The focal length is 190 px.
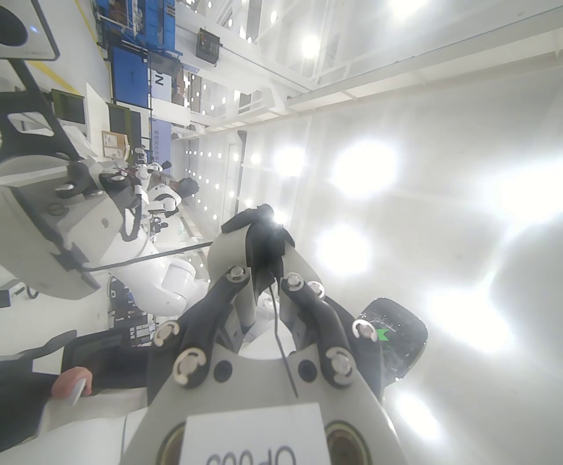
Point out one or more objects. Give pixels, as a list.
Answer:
- zip tie (276, 327)

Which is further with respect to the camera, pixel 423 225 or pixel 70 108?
pixel 423 225

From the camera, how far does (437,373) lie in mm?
3331

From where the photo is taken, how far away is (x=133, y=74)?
433.9 centimetres

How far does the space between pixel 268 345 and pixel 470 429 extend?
4748 mm

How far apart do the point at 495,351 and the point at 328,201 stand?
11.933 feet

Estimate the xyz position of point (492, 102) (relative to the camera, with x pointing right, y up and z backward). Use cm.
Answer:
(336.7, 194.2, -297.3)

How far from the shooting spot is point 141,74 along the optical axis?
14.457 ft

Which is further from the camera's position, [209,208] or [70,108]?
[209,208]

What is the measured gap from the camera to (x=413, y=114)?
3.666 meters

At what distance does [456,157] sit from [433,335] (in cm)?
304.9

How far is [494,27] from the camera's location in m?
2.999

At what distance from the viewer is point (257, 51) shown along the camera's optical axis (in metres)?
4.856

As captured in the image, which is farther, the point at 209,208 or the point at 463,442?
the point at 209,208

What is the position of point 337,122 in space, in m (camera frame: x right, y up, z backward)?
(1.564, 2.546, -4.593)

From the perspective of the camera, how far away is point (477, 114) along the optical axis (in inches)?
121.65

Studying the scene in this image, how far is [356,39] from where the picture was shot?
414.5cm

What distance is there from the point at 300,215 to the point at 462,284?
11.086ft
